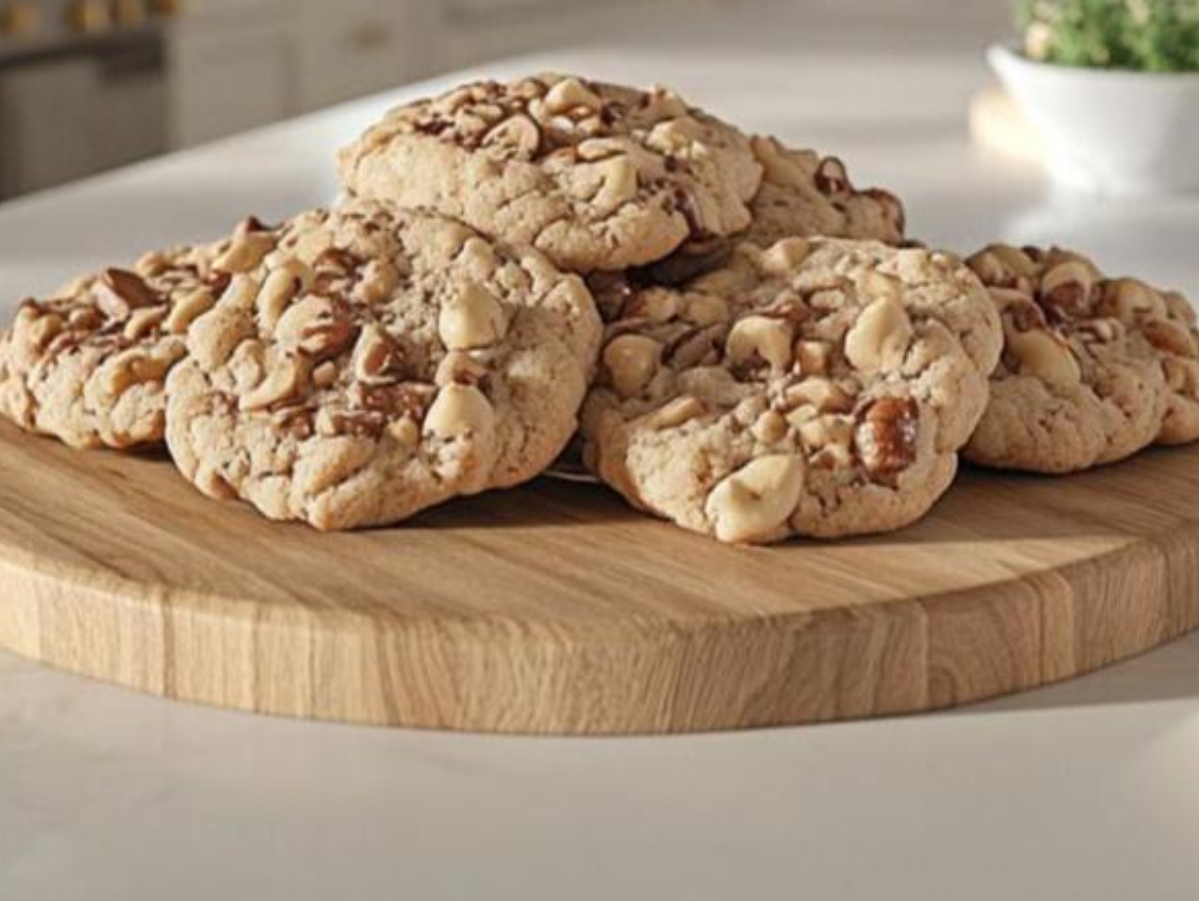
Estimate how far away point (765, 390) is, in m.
0.933
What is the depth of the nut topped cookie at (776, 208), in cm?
110.3
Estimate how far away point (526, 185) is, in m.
1.045
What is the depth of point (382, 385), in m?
0.939
